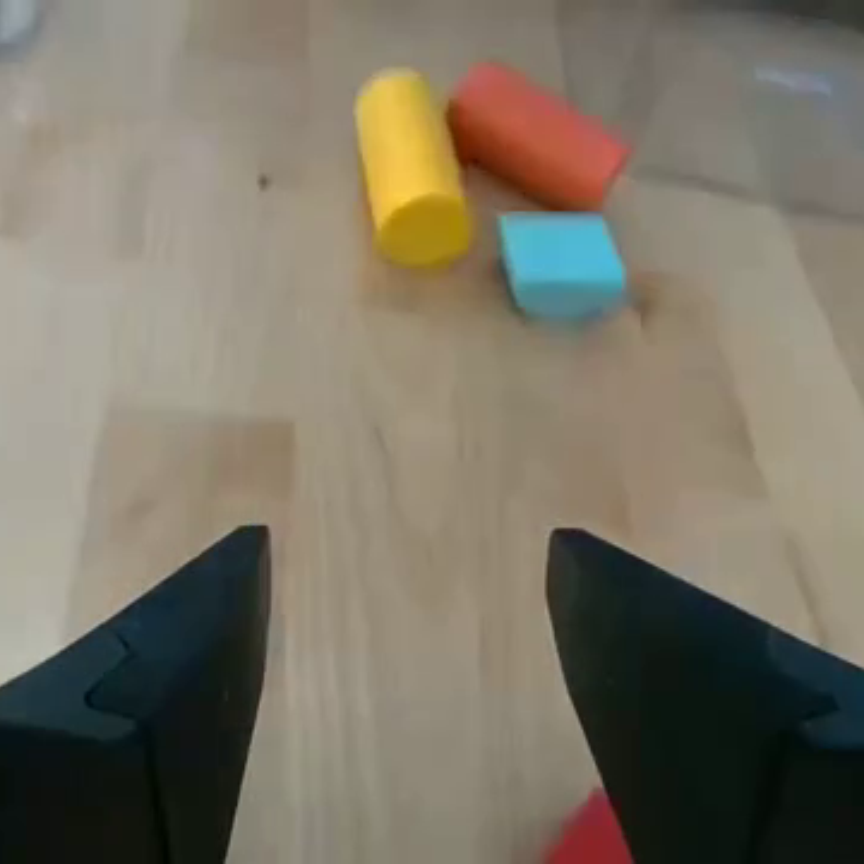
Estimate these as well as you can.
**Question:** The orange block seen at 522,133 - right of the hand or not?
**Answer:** yes

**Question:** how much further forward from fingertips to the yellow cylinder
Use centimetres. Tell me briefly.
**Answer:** 14.0 centimetres from the fingertips.

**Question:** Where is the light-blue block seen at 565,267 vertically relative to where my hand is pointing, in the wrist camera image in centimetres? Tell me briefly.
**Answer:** Target offset 2.4 centimetres up.

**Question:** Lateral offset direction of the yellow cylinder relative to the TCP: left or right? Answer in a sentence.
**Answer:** It's right for the yellow cylinder.

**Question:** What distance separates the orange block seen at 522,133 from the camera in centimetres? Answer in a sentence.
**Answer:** The orange block seen at 522,133 sits about 25.7 centimetres away.

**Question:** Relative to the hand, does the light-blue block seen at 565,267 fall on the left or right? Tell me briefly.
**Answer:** My answer: right.

